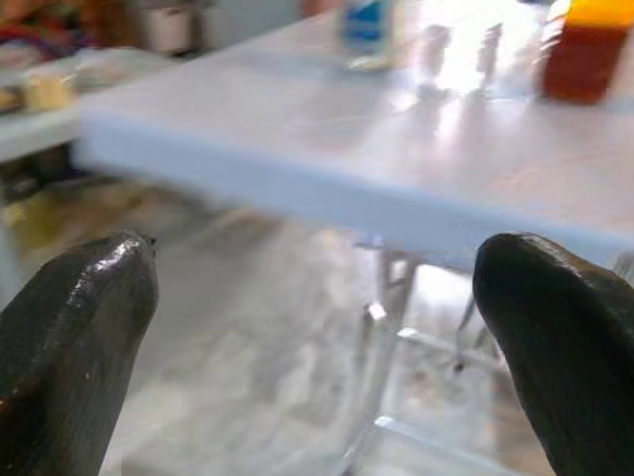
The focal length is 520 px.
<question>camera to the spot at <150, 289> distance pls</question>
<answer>~0.099 m.</answer>
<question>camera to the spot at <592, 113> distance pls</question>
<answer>~0.381 m.</answer>
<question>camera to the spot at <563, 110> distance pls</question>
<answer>~0.382 m.</answer>
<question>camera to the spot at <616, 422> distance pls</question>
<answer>~0.068 m.</answer>
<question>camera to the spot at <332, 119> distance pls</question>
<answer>~0.371 m.</answer>
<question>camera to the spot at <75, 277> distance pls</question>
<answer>~0.072 m.</answer>
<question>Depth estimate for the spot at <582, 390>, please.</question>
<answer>~0.073 m.</answer>
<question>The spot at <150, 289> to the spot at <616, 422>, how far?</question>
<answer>~0.078 m.</answer>
